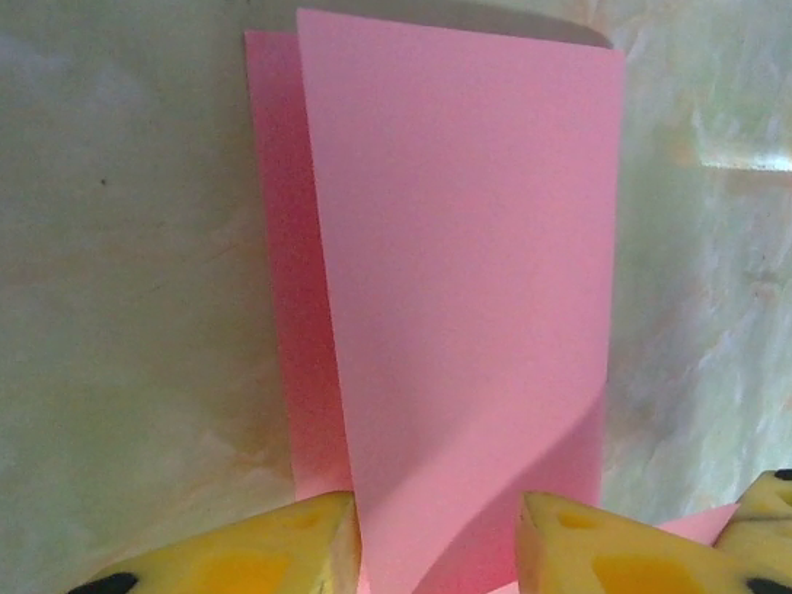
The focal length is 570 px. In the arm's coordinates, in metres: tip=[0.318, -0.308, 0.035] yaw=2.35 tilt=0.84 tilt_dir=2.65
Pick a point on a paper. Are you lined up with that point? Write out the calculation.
Paper: pixel (465, 146)
Where the gripper would land, going straight down: (405, 466)
Gap right in the picture ≈ 0.018 m
Gap up in the picture ≈ 0.054 m
Picture right, in the arm's axes = (cos(yaw), sin(yaw)) = (cos(2.35), sin(2.35)) = (-0.703, 0.711)
Picture up, in the arm's axes = (-sin(yaw), cos(yaw)) = (-0.711, -0.703)
Move = gap right * picture right + gap up * picture up = 0.018 * (-0.703, 0.711) + 0.054 * (-0.711, -0.703) = (-0.051, -0.025) m
New position = tip + move = (0.318, -0.308) + (-0.051, -0.025) = (0.267, -0.333) m
Length of the move = sqrt((-0.051)^2 + (-0.025)^2) = 0.057 m
Lined up (within 0.02 m)? 0.057 >= 0.02, so no
